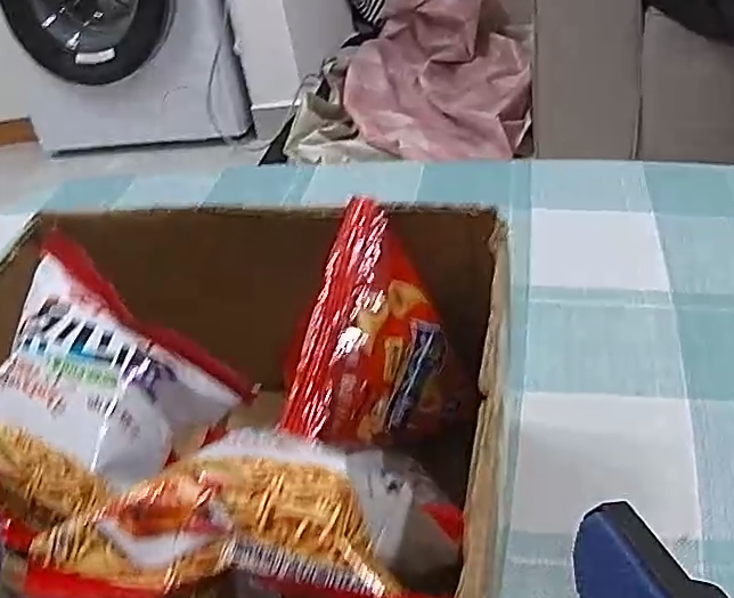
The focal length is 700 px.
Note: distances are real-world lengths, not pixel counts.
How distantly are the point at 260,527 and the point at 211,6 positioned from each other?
1619 millimetres

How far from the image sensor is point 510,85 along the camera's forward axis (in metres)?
1.61

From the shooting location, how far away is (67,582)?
133 millimetres

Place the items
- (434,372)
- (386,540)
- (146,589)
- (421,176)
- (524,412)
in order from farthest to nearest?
(421,176)
(524,412)
(434,372)
(386,540)
(146,589)

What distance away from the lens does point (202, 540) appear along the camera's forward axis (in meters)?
0.14

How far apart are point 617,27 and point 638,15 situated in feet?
0.16

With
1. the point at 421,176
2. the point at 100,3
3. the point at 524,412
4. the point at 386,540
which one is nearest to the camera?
the point at 386,540

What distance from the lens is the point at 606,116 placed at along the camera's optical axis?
1.28 m

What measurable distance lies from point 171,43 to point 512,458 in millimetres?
1604

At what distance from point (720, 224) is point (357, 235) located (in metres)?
0.29

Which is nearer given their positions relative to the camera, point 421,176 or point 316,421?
point 316,421

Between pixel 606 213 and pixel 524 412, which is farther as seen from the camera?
pixel 606 213

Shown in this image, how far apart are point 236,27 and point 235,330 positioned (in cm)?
148.4

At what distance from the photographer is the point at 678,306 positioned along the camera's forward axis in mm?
360

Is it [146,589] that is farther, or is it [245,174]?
[245,174]

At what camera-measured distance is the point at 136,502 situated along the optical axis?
14.5 cm

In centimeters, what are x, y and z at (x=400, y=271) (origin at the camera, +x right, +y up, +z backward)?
(1.2, 1.0, -24.8)

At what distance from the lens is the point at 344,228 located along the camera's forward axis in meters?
0.24

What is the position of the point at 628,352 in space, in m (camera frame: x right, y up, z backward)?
(0.134, -0.026, -0.340)

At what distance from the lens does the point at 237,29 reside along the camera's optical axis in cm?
160.9

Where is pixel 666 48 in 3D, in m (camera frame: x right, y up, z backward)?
(0.546, 0.445, -1.122)

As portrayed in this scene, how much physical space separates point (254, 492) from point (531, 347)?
231 mm

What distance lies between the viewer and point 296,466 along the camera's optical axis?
0.16 metres
